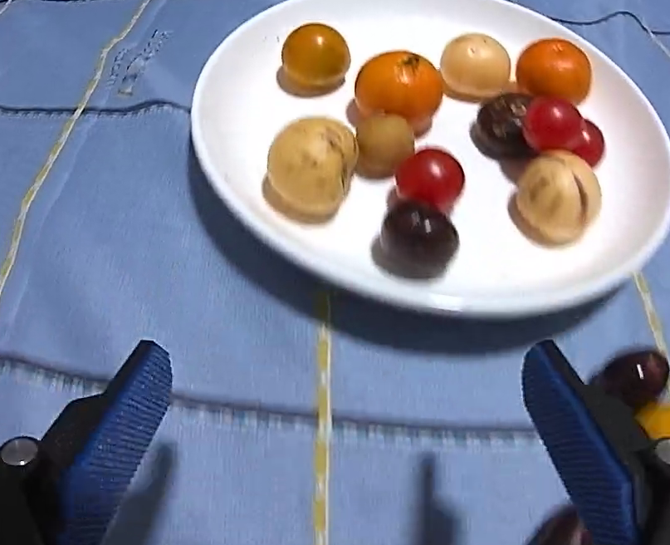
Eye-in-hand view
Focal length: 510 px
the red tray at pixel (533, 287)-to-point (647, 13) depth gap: red tray not found
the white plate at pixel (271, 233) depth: 18.9 cm
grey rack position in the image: not in this picture
